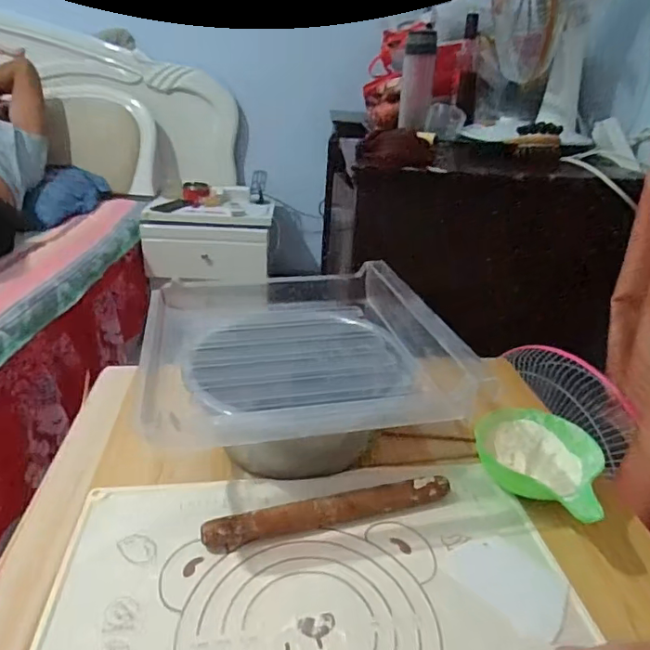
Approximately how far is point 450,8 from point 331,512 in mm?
1436

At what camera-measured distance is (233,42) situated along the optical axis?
1.983m

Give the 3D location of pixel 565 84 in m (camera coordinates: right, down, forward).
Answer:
(0.552, -0.552, 1.233)

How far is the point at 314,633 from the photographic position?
482 mm

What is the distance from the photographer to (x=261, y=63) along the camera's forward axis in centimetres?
202.6

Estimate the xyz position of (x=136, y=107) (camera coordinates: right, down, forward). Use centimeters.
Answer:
(-71.1, -81.9, 201.8)

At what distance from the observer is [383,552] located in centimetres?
56.9

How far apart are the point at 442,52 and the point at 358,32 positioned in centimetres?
58.6

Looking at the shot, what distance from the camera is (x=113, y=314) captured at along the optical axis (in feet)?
5.478

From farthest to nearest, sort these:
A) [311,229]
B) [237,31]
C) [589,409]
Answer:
[311,229], [237,31], [589,409]

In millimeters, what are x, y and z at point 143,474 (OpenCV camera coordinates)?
(-222, 183, 656)

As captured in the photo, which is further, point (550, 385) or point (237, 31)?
point (237, 31)

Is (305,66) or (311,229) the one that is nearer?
(305,66)

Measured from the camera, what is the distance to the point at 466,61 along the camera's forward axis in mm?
1470

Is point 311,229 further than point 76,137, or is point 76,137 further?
point 311,229

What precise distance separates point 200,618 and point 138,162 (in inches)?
72.88

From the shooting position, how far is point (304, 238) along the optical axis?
2.311m

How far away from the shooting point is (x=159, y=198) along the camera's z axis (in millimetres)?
2036

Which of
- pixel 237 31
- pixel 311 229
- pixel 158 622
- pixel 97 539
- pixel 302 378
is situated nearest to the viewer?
pixel 158 622

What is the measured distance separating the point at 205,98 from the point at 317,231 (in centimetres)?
67.6

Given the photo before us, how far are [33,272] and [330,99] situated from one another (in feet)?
4.190

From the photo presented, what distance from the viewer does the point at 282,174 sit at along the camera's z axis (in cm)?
221.7

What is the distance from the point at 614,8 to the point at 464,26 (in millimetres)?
362
